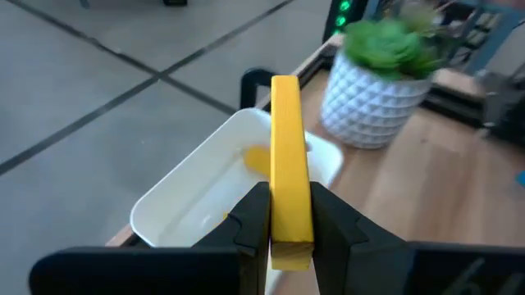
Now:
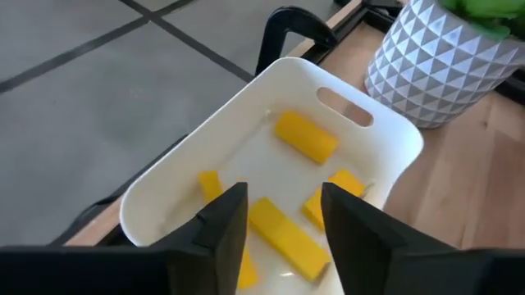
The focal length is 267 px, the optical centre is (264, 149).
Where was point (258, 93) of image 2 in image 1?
[225, 137]
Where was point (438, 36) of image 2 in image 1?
[354, 82]
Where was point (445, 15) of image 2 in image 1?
[355, 68]
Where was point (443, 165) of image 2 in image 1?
[385, 177]
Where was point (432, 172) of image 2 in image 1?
[376, 183]
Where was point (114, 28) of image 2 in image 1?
[127, 89]
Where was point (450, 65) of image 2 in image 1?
[368, 101]
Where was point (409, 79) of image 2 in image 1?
[346, 113]
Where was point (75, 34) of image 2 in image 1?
[95, 98]
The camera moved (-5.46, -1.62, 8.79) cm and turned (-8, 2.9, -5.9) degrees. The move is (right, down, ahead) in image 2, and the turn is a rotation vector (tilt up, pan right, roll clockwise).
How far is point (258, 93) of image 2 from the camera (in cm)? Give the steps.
Match in image 1: (225, 137)
Lens distortion: small
Without the rotation = (225, 137) rotated by (8, -2.9, 5.9) degrees = (214, 94)
Parallax in x = 214 - 258 = -44 px
Pixels from centre = 214 - 264 = -50 px
Depth = (focal length * move right - pixels from centre * move ahead) / parallax = (267 * (-5.46) - (-50) * 8.79) / (-44) = (-1457.82 - (-439.5)) / (-44) = -1018.32 / (-44) = 23.1 cm
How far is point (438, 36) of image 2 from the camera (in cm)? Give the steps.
Match in image 1: (354, 82)
Lens distortion: small
Without the rotation = (354, 82) rotated by (8, -2.9, 5.9) degrees = (351, 52)
Parallax in x = 351 - 438 = -87 px
Pixels from centre = 351 - 264 = 87 px
Depth = (focal length * move right - pixels from centre * move ahead) / parallax = (267 * (-5.46) - 87 * 8.79) / (-87) = (-1457.82 - 764.73) / (-87) = -2222.55 / (-87) = 25.5 cm
